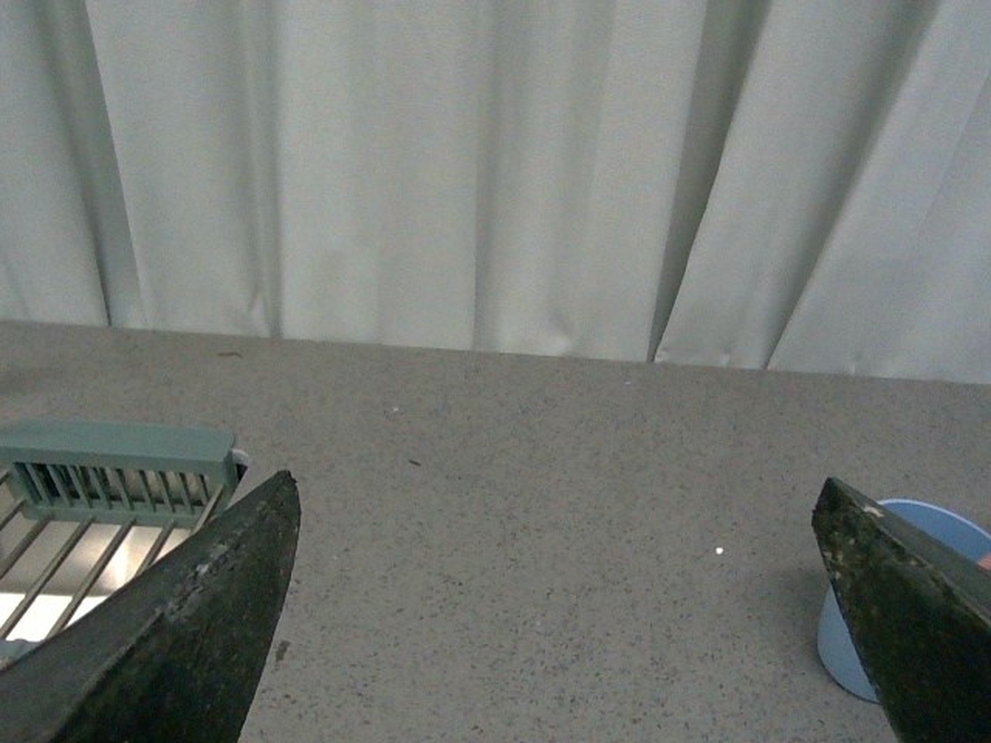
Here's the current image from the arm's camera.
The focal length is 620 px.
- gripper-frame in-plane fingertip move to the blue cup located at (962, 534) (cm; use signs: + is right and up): 25.3, -18.1
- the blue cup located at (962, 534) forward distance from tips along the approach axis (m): 0.175
